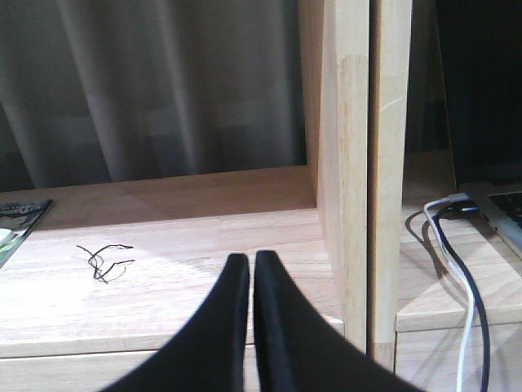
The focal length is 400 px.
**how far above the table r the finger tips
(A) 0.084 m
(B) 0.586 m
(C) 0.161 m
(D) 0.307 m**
(C) 0.161 m

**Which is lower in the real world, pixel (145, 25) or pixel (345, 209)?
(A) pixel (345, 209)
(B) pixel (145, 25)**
(A) pixel (345, 209)

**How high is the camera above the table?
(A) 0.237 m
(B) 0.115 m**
(A) 0.237 m

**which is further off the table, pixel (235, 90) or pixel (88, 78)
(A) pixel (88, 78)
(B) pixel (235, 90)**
(A) pixel (88, 78)

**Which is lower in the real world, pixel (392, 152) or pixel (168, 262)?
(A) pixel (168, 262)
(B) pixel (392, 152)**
(A) pixel (168, 262)

